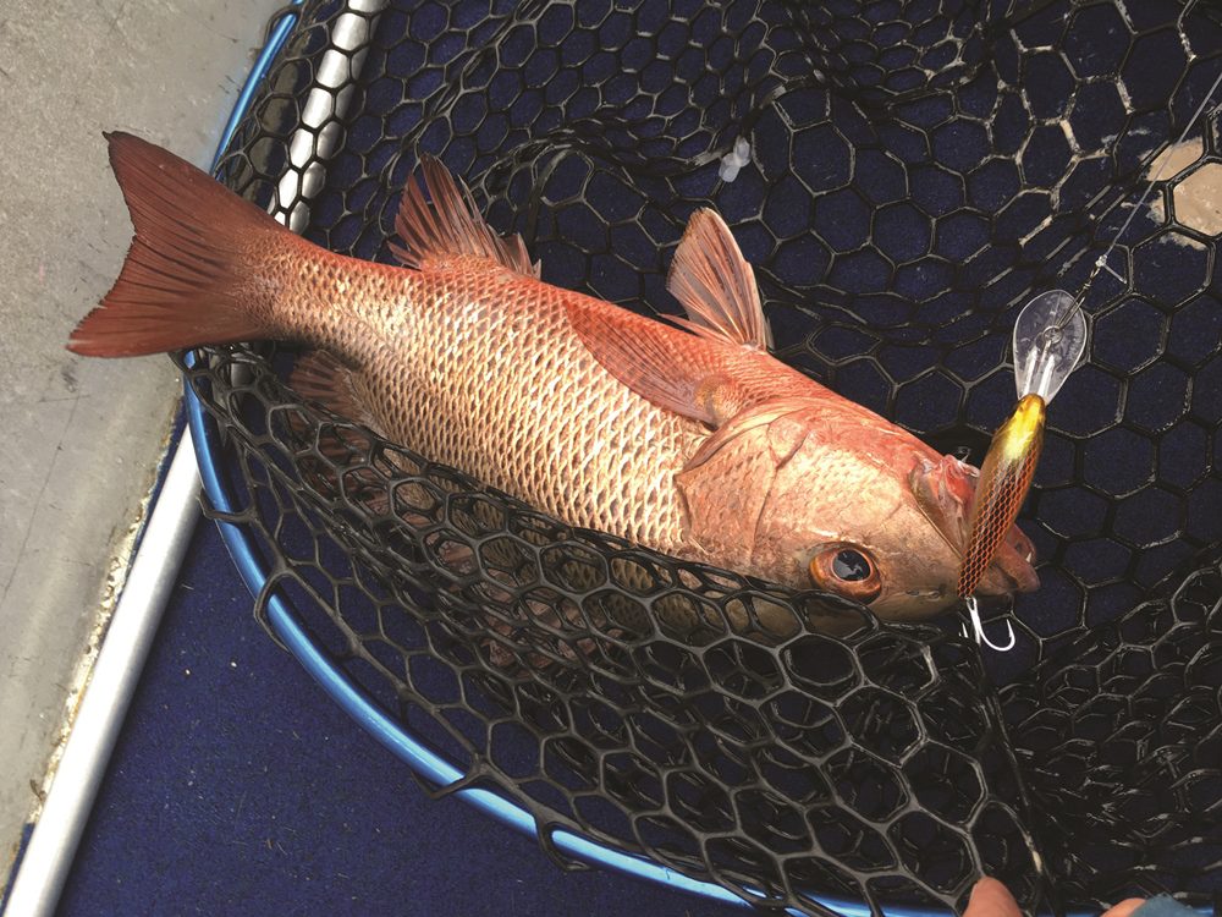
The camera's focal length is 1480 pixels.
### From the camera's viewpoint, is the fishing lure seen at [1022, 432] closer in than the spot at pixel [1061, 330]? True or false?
true

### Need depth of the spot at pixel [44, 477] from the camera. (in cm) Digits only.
73.4

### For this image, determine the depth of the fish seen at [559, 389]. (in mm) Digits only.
577

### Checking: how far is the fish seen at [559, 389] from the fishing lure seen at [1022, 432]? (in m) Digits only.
0.183

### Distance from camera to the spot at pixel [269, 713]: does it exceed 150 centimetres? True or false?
false

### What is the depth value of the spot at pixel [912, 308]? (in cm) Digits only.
69.8

